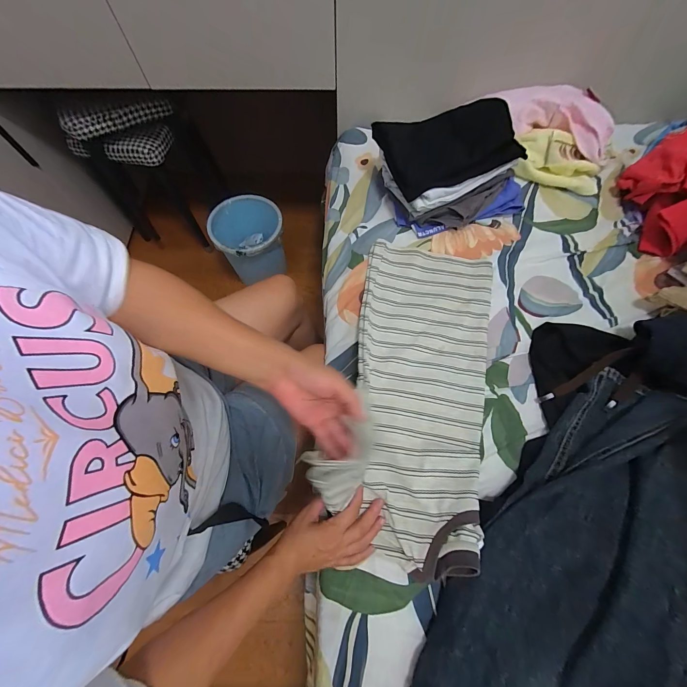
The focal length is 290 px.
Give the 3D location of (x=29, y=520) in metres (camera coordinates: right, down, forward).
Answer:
(-0.168, 0.095, 0.157)

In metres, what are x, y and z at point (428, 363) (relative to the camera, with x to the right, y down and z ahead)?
(0.145, 0.034, 0.502)

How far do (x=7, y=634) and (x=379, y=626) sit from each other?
405 millimetres

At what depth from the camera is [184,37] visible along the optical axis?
62.7cm

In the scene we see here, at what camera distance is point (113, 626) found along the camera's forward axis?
18.3 cm

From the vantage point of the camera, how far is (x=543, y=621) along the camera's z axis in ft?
1.16

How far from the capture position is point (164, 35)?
62.4 centimetres

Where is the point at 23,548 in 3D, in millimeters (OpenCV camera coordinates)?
(-166, 106, 152)

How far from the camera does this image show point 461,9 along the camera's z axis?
2.022ft

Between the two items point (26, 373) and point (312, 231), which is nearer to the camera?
point (26, 373)

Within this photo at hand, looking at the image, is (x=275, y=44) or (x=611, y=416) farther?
(x=275, y=44)

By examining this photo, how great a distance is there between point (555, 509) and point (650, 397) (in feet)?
0.82

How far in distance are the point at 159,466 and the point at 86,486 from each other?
5.2 cm

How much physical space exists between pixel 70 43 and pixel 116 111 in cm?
18.1

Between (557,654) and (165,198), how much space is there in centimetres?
151.3

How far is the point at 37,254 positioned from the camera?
228 millimetres

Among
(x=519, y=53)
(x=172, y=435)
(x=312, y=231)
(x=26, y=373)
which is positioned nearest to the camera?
(x=26, y=373)

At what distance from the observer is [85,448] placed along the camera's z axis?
7.32 inches

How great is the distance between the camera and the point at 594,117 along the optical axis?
61.8 cm

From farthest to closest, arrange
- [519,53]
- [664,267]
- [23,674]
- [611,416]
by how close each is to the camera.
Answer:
1. [519,53]
2. [664,267]
3. [611,416]
4. [23,674]

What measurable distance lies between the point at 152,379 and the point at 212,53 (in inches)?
31.20

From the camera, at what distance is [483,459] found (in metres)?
0.46

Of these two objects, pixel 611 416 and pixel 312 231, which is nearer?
pixel 611 416
